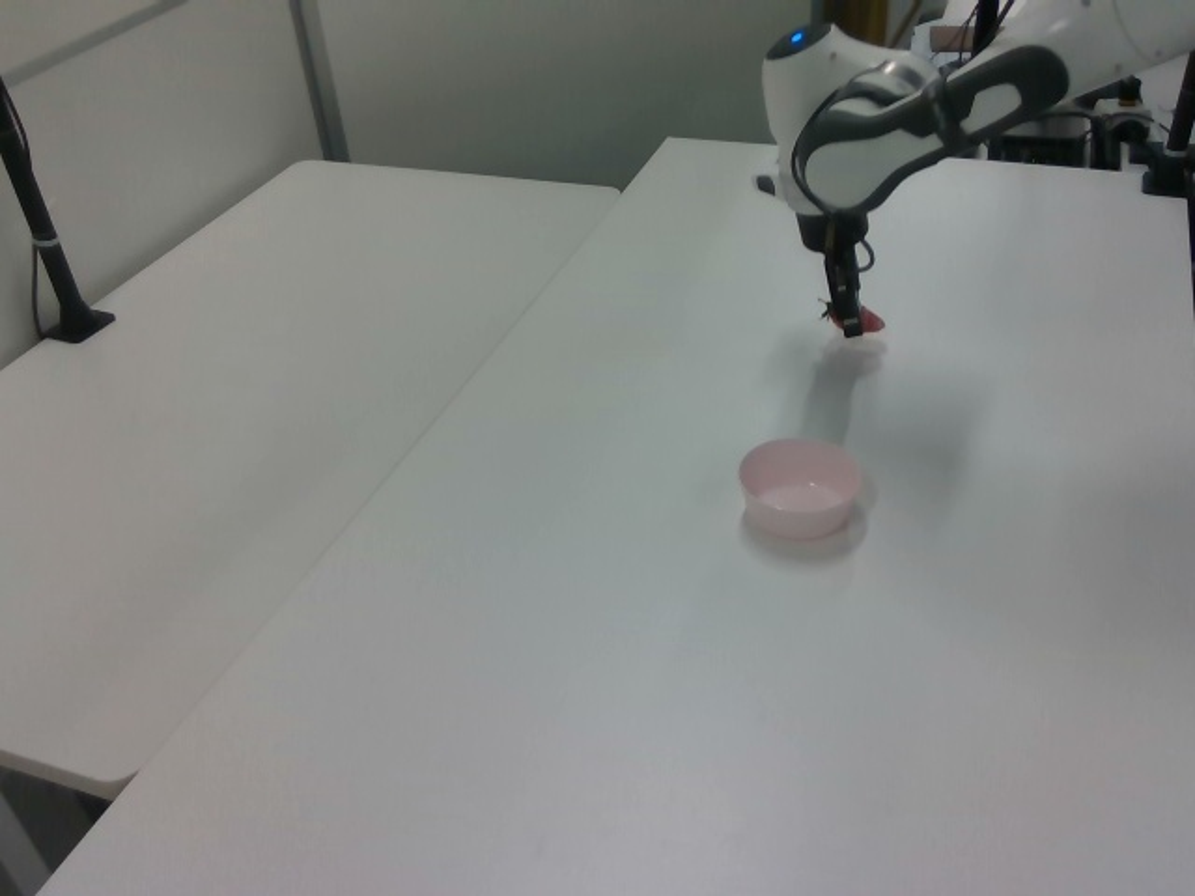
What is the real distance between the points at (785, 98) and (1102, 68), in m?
0.310
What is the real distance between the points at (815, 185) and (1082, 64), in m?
0.251
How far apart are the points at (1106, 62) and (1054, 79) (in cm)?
4.1
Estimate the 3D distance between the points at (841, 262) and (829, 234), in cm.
3.9
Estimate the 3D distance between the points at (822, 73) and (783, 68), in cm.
3.9
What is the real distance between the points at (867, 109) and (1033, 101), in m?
0.157
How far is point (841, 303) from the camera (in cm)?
126.6
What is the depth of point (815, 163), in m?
1.062
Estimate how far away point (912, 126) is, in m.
0.998
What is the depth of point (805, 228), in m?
1.249
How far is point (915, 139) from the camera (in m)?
1.003
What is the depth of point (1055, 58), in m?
0.921
